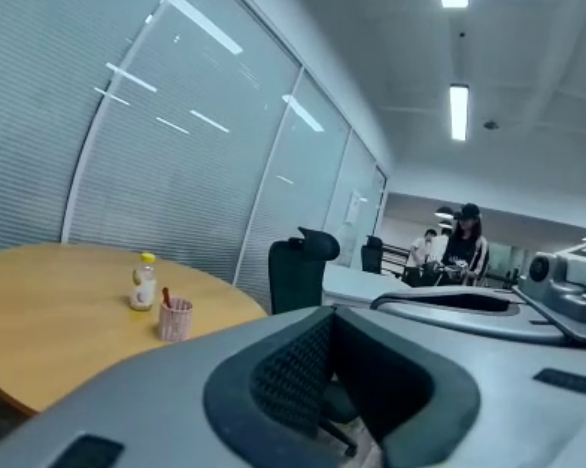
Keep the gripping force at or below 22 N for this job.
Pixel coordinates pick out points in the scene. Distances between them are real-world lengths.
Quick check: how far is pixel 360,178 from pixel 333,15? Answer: Roughly 2.09 meters
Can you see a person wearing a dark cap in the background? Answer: Yes, a person in a dark cap is in the background.
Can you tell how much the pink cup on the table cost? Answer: No, I can't tell its price.
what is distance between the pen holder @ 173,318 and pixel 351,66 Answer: Roughly 2.83 meters
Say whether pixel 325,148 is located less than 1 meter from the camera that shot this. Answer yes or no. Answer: No
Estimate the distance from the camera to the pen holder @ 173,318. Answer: Roughly 0.57 meters
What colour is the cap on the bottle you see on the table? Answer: Yellow.
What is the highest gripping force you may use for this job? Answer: The highest gripping force I may use is 22 N.
